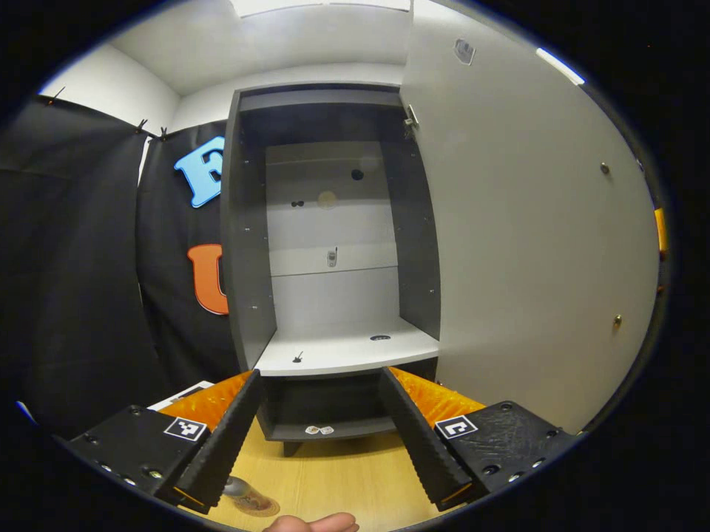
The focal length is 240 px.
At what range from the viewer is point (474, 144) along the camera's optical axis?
9.21 inches

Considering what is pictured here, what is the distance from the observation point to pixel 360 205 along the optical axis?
2.011ft

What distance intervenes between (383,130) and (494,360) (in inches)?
23.79

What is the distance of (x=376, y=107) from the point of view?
15.03 inches

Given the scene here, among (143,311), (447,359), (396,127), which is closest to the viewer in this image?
(447,359)

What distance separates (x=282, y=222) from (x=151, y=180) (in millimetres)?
745

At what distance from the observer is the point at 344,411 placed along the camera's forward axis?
439 millimetres

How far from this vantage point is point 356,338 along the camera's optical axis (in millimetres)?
483

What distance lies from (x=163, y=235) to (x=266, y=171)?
1.762 feet

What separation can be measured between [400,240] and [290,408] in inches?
21.05

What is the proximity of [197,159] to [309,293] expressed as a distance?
817 millimetres

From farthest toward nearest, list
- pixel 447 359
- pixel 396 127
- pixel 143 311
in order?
pixel 143 311 > pixel 396 127 > pixel 447 359

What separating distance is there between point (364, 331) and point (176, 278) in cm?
71.6

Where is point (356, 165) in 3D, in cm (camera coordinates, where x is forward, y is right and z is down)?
(61.4, 1.2, -32.0)

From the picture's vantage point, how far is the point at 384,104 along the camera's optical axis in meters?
0.371

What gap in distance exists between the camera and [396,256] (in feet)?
2.045

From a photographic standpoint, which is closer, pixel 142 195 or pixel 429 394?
pixel 429 394

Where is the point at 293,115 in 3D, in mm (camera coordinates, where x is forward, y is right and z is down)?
(392, -117, -362)

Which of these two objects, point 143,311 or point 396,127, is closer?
point 396,127

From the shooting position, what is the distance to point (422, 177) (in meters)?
0.402

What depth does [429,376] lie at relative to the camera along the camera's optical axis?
394mm

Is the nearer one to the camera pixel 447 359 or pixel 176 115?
pixel 447 359

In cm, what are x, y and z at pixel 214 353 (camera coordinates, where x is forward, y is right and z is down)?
(71.4, -51.4, 37.6)
